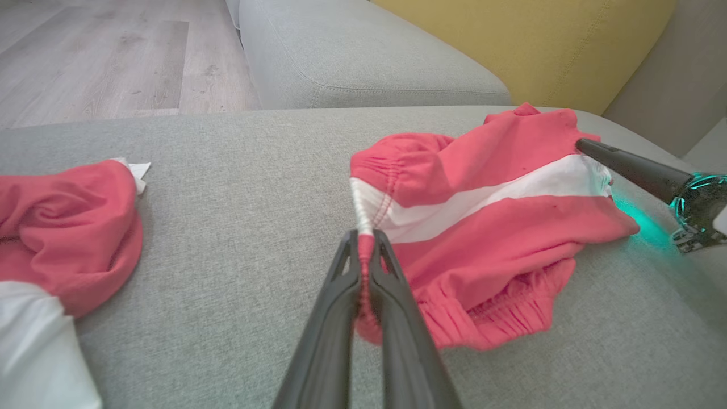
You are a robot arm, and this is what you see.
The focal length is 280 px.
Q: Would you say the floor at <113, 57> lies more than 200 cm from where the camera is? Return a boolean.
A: False
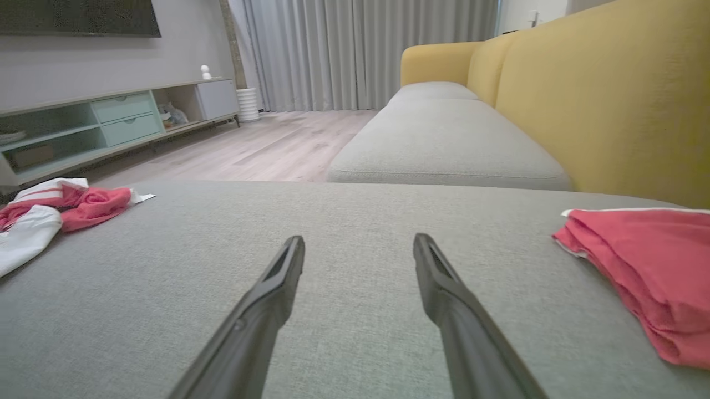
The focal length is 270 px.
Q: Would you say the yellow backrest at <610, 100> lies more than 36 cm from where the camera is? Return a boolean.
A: True
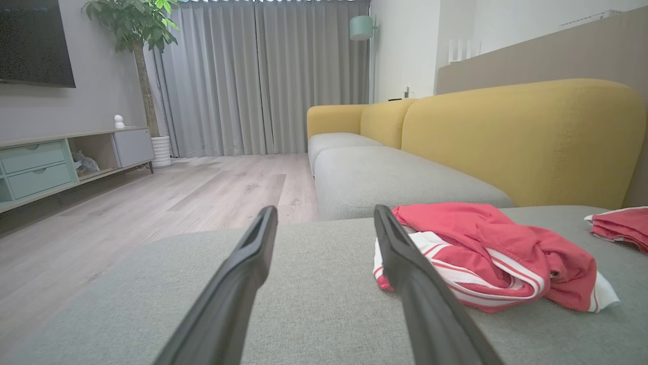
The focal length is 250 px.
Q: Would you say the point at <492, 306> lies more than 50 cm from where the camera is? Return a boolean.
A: False
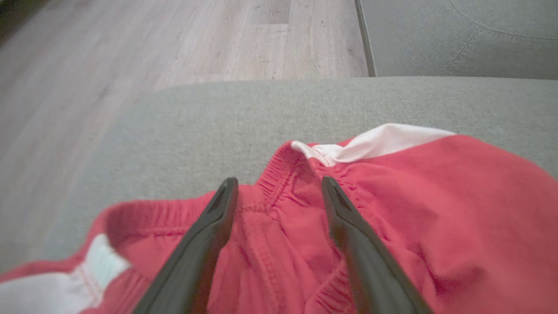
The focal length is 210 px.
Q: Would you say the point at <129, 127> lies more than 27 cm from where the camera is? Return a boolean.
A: False
